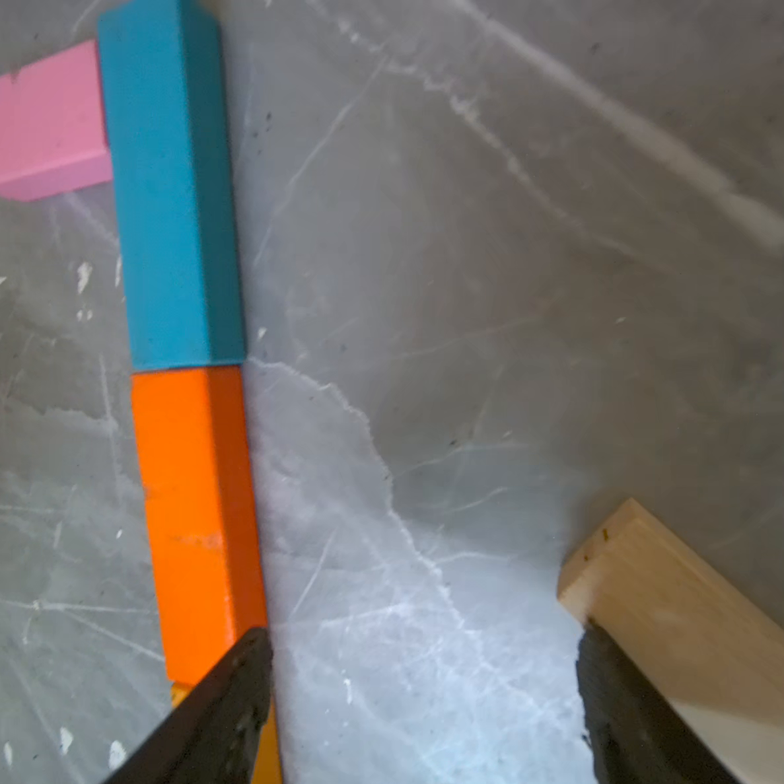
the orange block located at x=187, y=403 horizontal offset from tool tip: left by 7 centimetres
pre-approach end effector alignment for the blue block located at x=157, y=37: left by 7 centimetres, up by 11 centimetres
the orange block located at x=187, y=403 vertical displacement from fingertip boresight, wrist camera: up by 3 centimetres
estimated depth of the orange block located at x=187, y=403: 13 centimetres
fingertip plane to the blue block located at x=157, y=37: 8 centimetres
